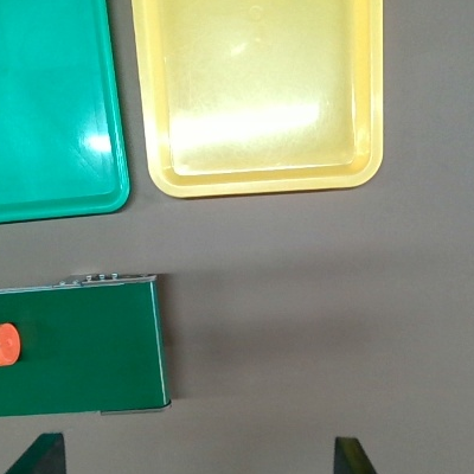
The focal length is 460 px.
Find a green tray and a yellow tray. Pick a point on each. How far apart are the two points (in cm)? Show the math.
Green tray: pixel (2, 78), depth ≈ 53.1 cm
Yellow tray: pixel (263, 84), depth ≈ 52.6 cm
Offset across the image ≈ 30.4 cm
Depth offset = 53.1 - 52.6 = 0.5 cm
Straight-line distance = √(offset across the image² + depth offset²) = √(30.4² + 0.5²) = 30.4 cm
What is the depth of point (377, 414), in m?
0.60
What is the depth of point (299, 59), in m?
0.52
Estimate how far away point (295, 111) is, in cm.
53.1
